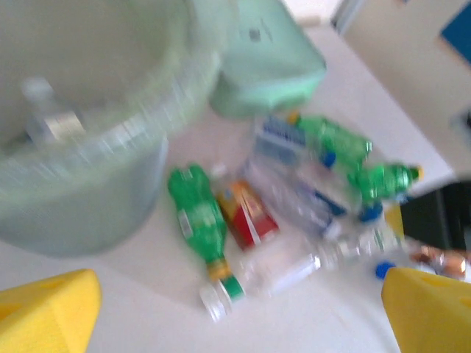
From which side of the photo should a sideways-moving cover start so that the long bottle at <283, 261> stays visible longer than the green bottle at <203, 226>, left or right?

left

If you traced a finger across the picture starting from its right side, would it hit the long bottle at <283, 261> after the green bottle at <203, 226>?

no

